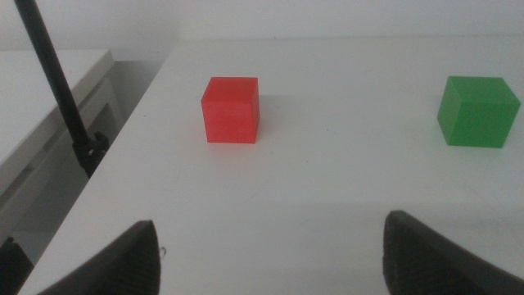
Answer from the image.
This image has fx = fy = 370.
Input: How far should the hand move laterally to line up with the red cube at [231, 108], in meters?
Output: 0.033 meters to the left
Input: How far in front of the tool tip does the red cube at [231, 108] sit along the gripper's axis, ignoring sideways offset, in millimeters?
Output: Roughly 244 millimeters
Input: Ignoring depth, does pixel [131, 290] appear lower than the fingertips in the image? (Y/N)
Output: Y
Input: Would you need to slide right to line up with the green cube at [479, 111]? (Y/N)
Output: Y
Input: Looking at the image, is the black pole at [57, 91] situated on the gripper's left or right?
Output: Left
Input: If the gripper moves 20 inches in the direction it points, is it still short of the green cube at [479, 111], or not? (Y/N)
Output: N
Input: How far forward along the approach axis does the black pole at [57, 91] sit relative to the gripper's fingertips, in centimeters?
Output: Roughly 32.7 centimeters
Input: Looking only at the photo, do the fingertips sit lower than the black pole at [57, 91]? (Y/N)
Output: Y
